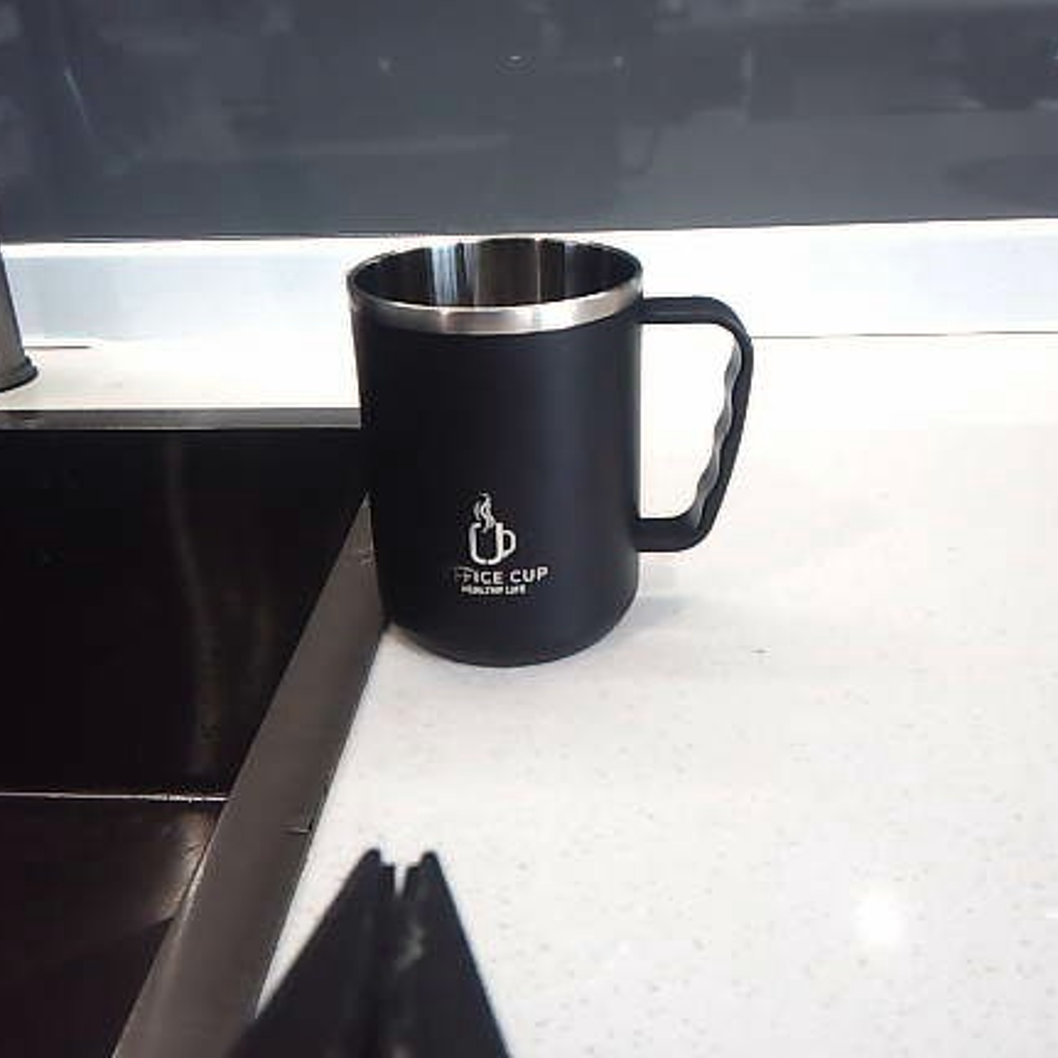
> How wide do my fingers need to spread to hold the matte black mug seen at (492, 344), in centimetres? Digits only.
11.0
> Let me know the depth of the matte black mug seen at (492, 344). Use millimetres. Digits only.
284
